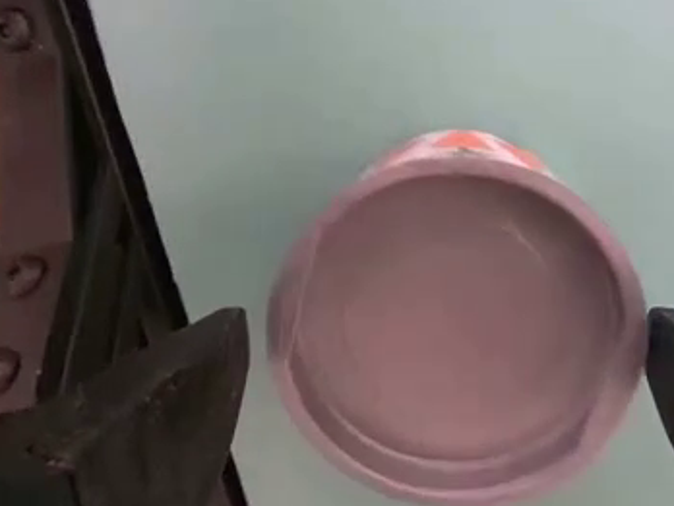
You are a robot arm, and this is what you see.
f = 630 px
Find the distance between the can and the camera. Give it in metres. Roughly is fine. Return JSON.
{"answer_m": 0.11}
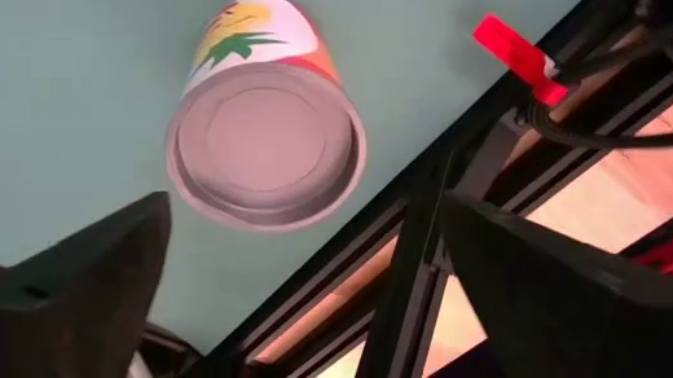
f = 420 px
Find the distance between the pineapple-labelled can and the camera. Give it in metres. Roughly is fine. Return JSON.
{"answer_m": 0.15}
